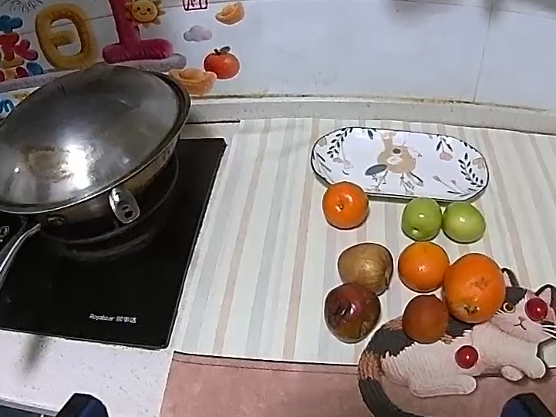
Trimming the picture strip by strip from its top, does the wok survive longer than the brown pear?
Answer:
no
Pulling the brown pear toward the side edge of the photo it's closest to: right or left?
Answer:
right
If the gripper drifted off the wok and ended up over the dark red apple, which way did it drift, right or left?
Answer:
right
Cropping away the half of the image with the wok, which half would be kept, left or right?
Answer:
right
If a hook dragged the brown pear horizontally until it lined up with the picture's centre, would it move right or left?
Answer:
left
